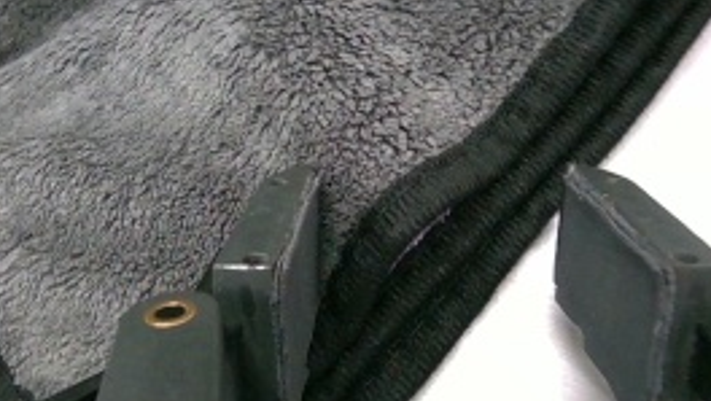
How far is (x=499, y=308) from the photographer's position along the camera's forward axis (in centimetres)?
9.7

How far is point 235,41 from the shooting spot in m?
0.118

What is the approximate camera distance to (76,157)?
0.379 ft

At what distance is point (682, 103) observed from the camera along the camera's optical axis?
12.0cm

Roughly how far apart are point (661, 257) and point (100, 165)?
0.095 m

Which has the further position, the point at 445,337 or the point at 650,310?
the point at 445,337

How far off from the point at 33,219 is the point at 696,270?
0.107 m

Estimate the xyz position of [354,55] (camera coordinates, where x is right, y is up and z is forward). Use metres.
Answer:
(0.000, 0.026, 0.104)

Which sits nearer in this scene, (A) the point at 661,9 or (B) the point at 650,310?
(B) the point at 650,310

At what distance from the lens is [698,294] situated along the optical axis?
0.064 meters

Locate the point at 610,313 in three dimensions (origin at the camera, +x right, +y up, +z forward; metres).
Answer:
(0.034, -0.015, 0.077)

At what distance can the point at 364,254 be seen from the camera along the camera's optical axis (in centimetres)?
8.7

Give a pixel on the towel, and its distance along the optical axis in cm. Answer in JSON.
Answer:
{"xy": [262, 52], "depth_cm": 11.2}

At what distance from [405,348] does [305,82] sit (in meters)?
0.048

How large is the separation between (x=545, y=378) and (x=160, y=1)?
119 millimetres

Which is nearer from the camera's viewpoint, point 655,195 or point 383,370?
point 383,370

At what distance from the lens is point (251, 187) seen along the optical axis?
3.87 inches

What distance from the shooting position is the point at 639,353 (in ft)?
0.233
